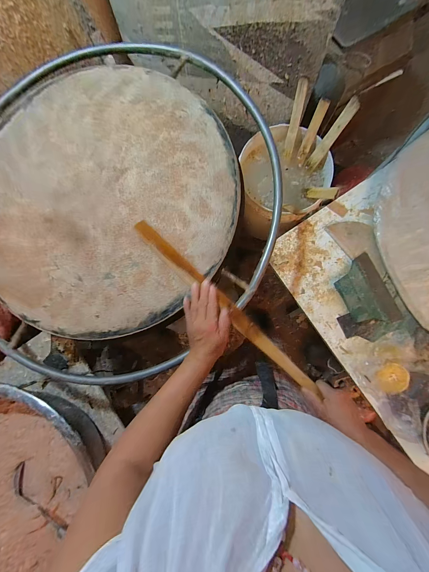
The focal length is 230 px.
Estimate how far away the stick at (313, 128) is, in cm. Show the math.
Endpoints: (326, 100), (299, 166)
Real size: about 21.6 cm
Size in pixels = sqrt((326 - 299)^2 + (166 - 100)^2) = 71 px
Depth = focal length * real size / size in pixels = 230 * 21.6 / 71 = 70.0 cm
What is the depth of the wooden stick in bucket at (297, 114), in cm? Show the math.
Endpoints: (304, 77), (286, 161)
Real size: about 25.6 cm
Size in pixels = sqrt((304 - 286)^2 + (161 - 77)^2) = 86 px
Depth = focal length * real size / size in pixels = 230 * 25.6 / 86 = 68.5 cm
